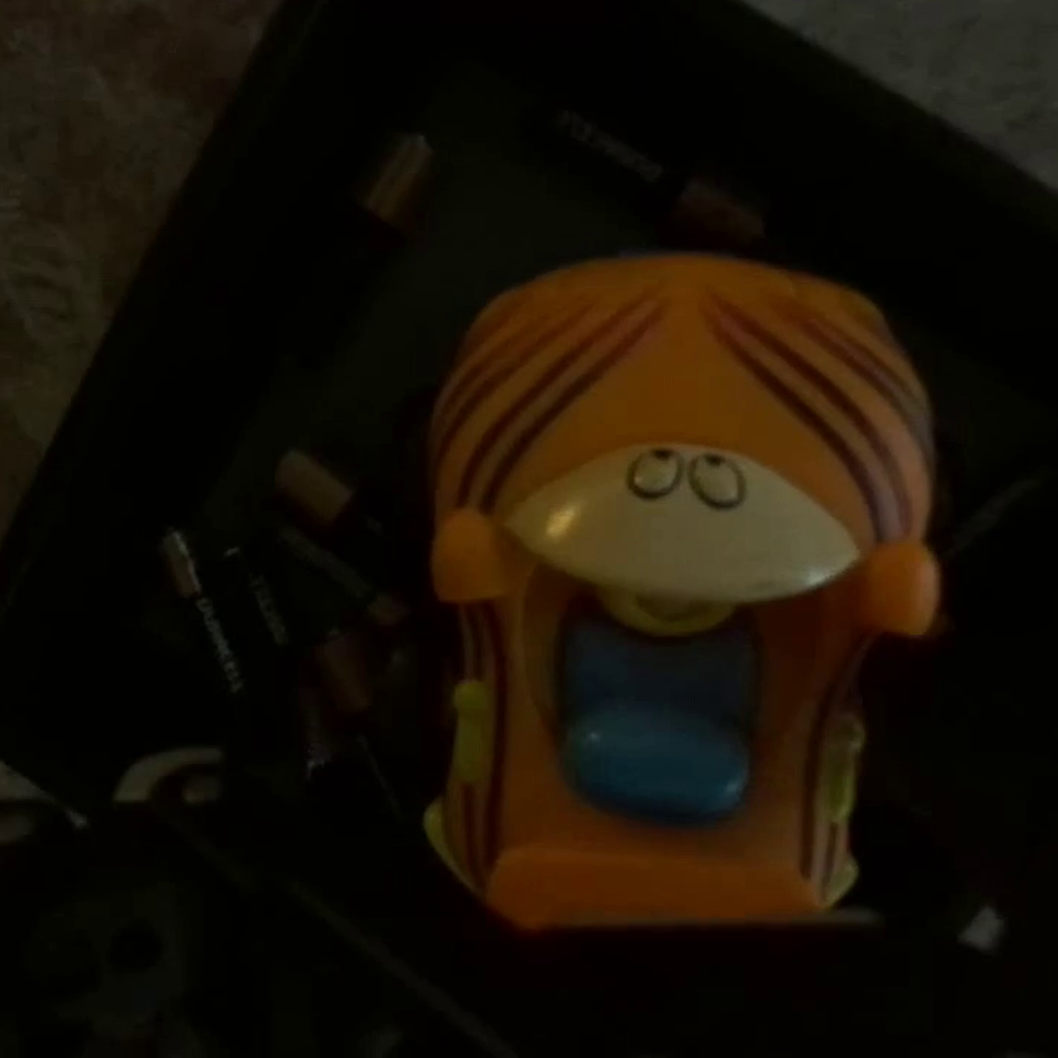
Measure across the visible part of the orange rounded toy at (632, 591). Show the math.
Real size ≈ 7.2 cm
Edges: (436, 589), (936, 595)
Size in the image = √((936 - 436)² + (595 - 589)²) = 500 px
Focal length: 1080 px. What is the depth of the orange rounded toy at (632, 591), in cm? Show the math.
Depth = focal length · real size / size in the image = 1080 · 7.2 / 500 = 15.6 cm
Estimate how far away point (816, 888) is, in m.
0.159
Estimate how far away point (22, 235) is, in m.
0.235
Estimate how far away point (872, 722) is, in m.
0.164
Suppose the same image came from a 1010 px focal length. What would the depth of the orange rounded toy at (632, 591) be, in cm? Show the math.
Depth = focal length · real size / size in the image = 1010 · 7.2 / 500 = 14.5 cm
